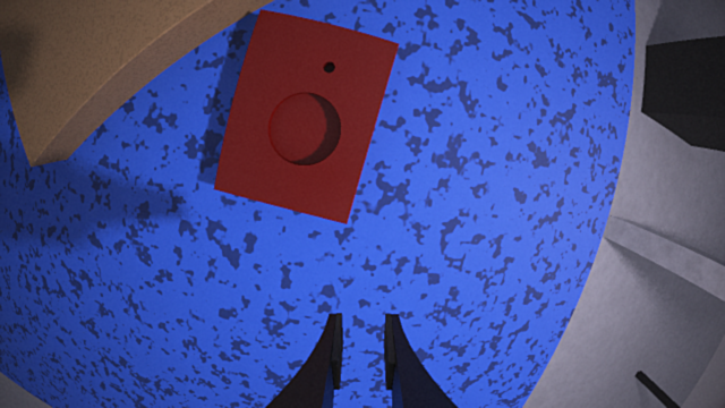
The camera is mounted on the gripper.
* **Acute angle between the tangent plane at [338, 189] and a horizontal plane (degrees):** 0
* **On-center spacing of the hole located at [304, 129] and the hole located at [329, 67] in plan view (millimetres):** 33
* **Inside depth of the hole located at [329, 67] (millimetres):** 10
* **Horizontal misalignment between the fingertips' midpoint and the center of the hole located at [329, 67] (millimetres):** 93
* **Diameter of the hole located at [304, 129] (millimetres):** 36
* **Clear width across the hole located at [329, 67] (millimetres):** 6
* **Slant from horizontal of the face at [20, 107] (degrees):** 0
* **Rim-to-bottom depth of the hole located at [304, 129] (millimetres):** 7
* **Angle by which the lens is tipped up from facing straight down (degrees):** 14
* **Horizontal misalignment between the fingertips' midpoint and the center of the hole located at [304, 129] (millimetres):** 66
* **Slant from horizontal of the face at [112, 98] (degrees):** 90
